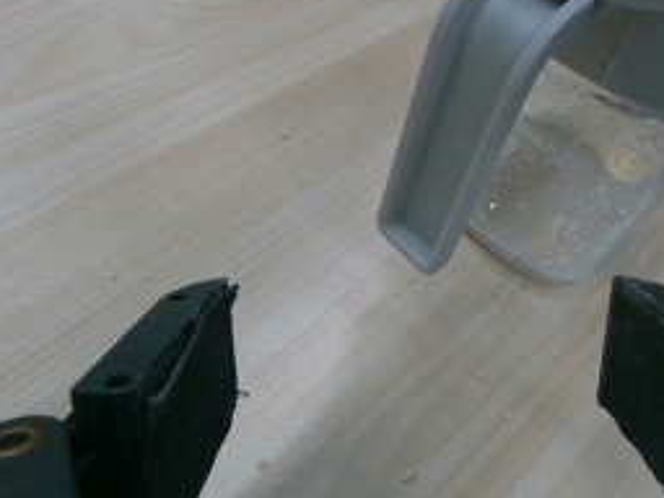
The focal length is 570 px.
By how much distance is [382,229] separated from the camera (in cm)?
14.9

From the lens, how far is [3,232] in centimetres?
16.9

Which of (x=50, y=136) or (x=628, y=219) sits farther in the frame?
(x=50, y=136)

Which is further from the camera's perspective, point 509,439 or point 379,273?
point 379,273

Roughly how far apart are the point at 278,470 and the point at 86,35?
18.3 centimetres

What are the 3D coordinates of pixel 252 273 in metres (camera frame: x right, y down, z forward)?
(-0.023, 0.007, 0.167)

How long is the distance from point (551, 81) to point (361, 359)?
0.085 metres

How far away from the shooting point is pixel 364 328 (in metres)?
0.159

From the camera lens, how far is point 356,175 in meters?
0.195

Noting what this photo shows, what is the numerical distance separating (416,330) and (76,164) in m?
0.120

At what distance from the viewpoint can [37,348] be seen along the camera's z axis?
0.486 feet

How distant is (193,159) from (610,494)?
0.159 m

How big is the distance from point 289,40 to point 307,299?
127 mm

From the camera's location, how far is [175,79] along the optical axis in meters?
0.216

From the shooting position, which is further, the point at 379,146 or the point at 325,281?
the point at 379,146

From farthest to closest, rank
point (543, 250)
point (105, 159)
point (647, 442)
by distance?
point (105, 159)
point (543, 250)
point (647, 442)

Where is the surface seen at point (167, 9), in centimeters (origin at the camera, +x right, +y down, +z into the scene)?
(-6.8, -9.9, 24.3)

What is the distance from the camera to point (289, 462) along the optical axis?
5.33 inches

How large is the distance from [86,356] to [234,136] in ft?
0.296

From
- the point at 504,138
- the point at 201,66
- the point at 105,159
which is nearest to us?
the point at 504,138

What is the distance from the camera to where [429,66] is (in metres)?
0.116

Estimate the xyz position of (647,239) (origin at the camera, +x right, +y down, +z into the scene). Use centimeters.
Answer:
(11.1, -0.3, 18.9)

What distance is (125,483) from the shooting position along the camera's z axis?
0.223ft
